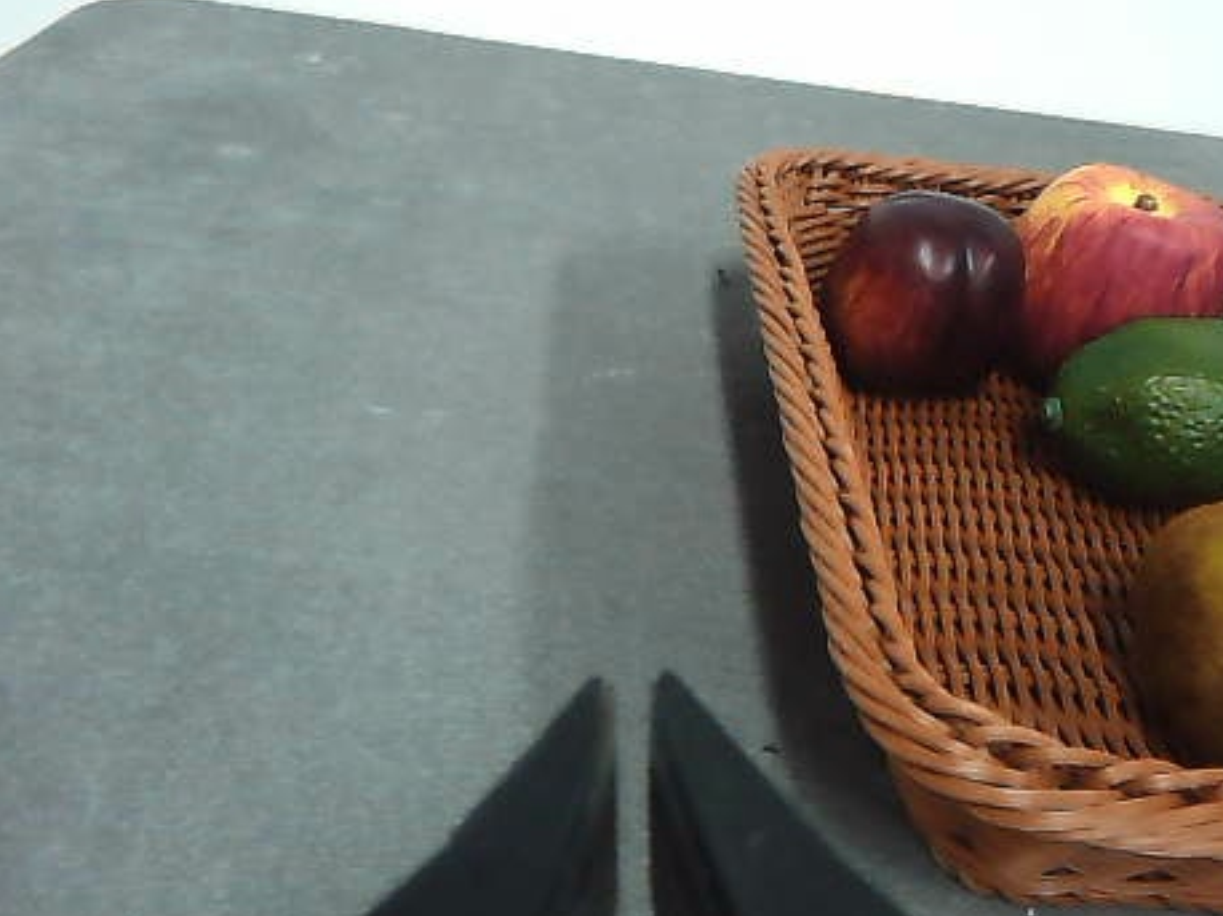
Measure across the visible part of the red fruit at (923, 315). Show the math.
True size: about 6.2 cm
Edge pixels: (923, 193), (923, 391)
Apparent size = 391 - 193 = 198 px
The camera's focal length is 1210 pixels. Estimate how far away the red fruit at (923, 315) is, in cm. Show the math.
Distance = focal length * true size / apparent size = 1210 * 6.2 / 198 = 37.9 cm
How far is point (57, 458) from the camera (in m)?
0.328
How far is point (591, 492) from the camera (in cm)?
34.7
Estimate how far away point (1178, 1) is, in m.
0.694
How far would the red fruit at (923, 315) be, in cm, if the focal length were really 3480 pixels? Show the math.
Distance = focal length * true size / apparent size = 3480 * 6.2 / 198 = 109.0 cm
